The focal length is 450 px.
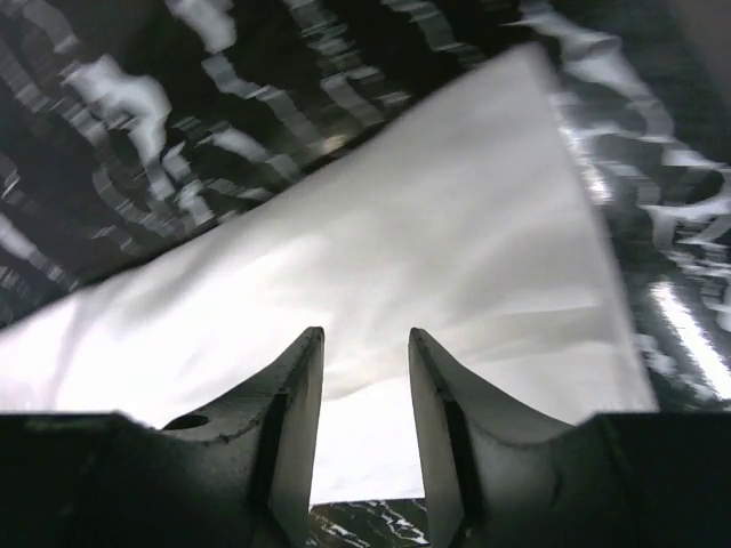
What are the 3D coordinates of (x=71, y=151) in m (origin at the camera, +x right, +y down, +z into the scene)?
(-0.130, -0.056, 0.193)

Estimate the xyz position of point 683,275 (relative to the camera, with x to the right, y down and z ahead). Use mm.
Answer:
(119, -1, 168)

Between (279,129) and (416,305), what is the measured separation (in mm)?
94

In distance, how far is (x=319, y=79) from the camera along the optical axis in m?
0.152

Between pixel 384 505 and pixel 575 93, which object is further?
pixel 384 505

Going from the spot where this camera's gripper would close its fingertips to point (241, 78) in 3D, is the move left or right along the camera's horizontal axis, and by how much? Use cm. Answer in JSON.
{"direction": "left", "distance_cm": 4.4}

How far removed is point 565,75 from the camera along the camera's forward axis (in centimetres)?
13.6

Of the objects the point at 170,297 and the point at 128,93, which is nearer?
the point at 128,93

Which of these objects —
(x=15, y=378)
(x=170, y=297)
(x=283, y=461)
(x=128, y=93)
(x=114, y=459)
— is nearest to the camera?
(x=114, y=459)

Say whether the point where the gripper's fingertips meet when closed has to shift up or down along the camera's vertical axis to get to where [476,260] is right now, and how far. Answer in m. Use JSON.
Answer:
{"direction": "up", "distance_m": 0.027}

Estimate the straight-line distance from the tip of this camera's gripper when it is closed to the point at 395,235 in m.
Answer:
0.052

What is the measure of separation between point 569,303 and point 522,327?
23mm

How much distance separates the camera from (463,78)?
142 millimetres

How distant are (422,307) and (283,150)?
3.53 inches

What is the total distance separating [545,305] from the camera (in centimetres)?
18.9

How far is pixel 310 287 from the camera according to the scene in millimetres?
208

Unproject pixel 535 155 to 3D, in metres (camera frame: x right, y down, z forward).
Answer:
(0.057, -0.042, 0.153)

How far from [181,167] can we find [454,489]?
166mm

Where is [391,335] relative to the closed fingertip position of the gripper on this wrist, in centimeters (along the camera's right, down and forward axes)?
(1.2, 0.8, 6.9)

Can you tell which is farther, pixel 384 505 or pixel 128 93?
pixel 384 505

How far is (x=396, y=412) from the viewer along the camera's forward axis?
0.256 metres

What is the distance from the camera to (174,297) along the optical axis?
225mm

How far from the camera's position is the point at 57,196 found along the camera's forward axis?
0.690 ft

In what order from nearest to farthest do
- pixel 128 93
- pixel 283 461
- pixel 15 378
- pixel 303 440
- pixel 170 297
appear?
pixel 283 461
pixel 303 440
pixel 128 93
pixel 170 297
pixel 15 378

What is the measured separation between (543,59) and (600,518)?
0.136 metres

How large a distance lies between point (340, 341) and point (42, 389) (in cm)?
24.3

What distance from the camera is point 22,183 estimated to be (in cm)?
21.0
